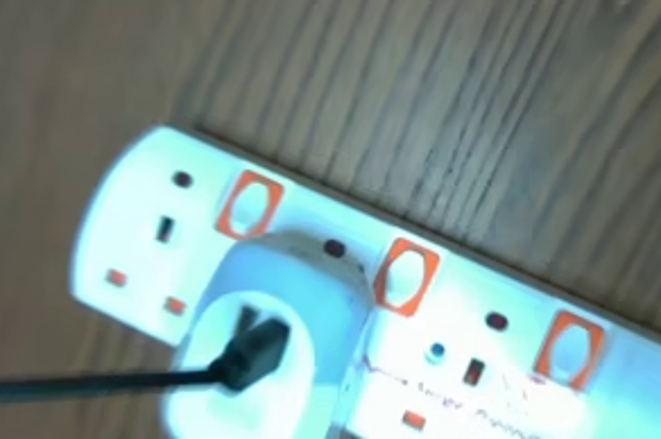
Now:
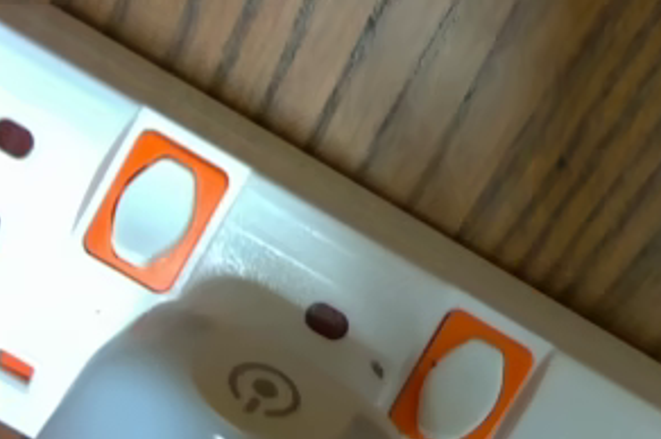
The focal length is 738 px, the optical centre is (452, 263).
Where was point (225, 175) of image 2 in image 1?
[282, 186]
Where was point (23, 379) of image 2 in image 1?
[179, 312]
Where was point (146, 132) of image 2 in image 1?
[245, 171]
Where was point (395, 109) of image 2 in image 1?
[363, 156]
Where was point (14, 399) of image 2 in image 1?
[173, 324]
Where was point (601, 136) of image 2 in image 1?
[465, 154]
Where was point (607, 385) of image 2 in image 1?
[478, 266]
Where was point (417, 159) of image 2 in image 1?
[377, 180]
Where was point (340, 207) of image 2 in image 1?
[338, 198]
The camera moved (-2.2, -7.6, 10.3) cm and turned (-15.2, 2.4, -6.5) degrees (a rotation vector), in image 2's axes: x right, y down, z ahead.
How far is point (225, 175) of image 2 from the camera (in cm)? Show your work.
Same point in image 1: (282, 186)
Lens distortion: small
With the camera's turn undone = (282, 186) rotated by (15.2, -2.4, 6.5) degrees = (258, -47)
Parallax in y = -47 − 175 = -222 px
Pixels from centre = -47 − 263 = -310 px
Depth = (focal length × move down − pixels from centre × move ahead) / parallax = (738 × (-7.6) − (-310) × 10.3) / (-222) = (-5608.8 − (-3193)) / (-222) = -2415.8 / (-222) = 10.9 cm
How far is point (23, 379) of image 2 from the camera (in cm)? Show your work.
Same point in image 1: (179, 312)
Lens distortion: small
With the camera's turn undone = (179, 312) rotated by (15.2, -2.4, 6.5) degrees = (144, 79)
Parallax in y = 79 − 379 = -300 px
Pixels from centre = 79 − 263 = -184 px
Depth = (focal length × move down − pixels from centre × move ahead) / parallax = (738 × (-7.6) − (-184) × 10.3) / (-300) = (-5608.8 − (-1895.2)) / (-300) = -3713.6 / (-300) = 12.4 cm
